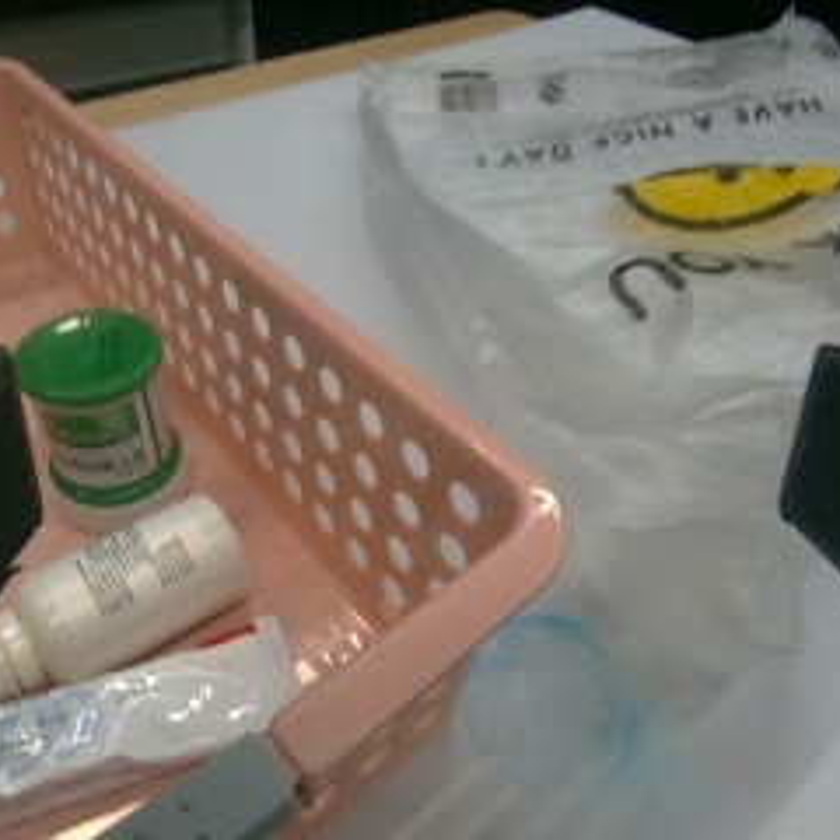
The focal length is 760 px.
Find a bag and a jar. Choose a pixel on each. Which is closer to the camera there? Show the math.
Bag: at (750, 299), depth ≈ 32.3 cm
Jar: at (92, 411), depth ≈ 19.8 cm
Compare the depths: 19.8 < 32.3
Closer to the camera: jar
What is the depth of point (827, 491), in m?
0.083
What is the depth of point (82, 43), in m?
1.548
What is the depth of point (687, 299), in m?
0.322
